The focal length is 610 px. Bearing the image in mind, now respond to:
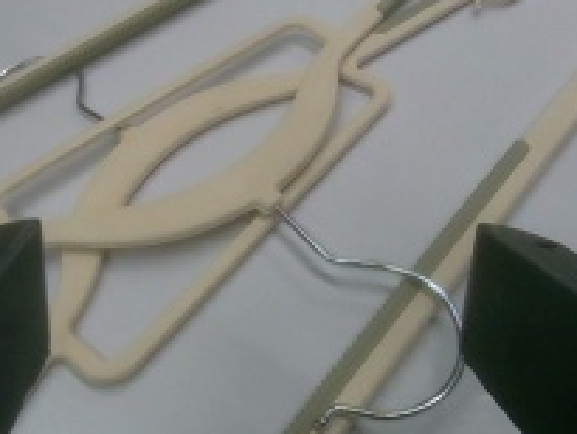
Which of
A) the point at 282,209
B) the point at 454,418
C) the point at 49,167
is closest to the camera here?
the point at 454,418

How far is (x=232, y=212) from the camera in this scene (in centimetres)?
20.6

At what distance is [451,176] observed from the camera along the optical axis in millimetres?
219

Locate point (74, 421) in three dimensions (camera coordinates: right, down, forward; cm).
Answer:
(-6.1, 5.8, 16.7)

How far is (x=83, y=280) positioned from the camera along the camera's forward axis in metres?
0.19

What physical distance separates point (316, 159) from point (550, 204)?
7.6cm

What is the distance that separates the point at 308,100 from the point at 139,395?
0.417 ft

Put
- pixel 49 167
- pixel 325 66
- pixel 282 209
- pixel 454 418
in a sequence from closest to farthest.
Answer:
pixel 454 418, pixel 282 209, pixel 49 167, pixel 325 66

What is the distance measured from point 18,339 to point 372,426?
0.11 meters

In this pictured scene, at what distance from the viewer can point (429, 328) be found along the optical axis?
0.18 meters

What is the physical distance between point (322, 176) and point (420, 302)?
58mm

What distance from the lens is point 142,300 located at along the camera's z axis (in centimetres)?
19.0

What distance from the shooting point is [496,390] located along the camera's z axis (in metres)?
0.10

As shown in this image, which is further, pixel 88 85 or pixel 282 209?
pixel 88 85

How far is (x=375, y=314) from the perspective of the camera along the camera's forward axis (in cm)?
18.7

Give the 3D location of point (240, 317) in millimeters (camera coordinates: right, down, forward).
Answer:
(-15, 30, 187)

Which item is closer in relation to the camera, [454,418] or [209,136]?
[454,418]

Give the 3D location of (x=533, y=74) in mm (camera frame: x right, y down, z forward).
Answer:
(92, -54, 249)

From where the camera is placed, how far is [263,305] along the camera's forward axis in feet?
0.62

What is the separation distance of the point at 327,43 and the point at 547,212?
0.11m

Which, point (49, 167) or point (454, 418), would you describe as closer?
point (454, 418)

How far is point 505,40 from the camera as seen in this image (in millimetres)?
262

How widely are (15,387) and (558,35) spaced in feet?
0.82
